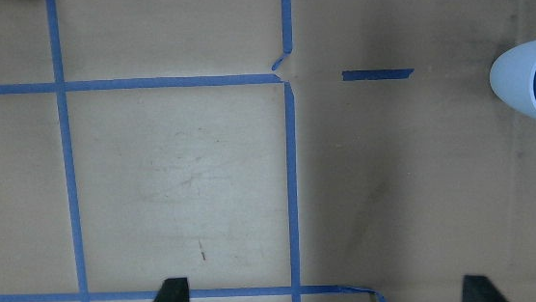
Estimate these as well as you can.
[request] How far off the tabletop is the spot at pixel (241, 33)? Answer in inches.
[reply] Its height is 0 inches.
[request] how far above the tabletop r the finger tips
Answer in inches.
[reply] The tips are 13 inches up.
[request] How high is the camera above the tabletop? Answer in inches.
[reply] The camera is at 18 inches.
